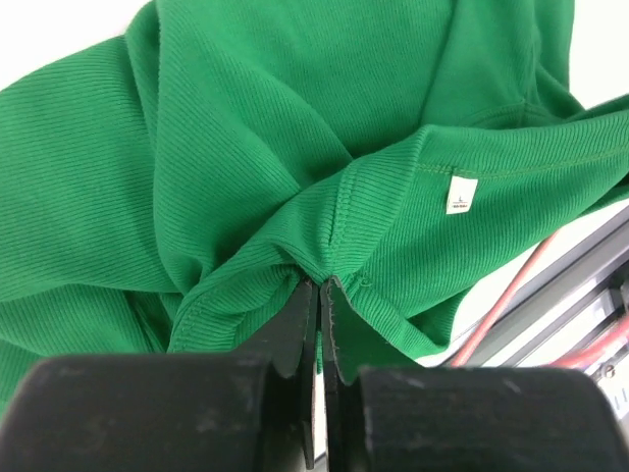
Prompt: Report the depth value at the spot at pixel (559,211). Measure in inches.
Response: 6.7 in

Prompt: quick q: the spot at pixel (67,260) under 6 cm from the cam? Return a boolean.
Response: False

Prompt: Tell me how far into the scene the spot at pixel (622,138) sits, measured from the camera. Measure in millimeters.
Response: 163 mm

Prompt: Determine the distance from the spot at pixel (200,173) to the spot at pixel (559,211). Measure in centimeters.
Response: 15.0 cm

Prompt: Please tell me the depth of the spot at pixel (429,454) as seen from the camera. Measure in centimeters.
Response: 2.9 cm

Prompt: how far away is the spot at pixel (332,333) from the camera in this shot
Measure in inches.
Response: 3.6 in

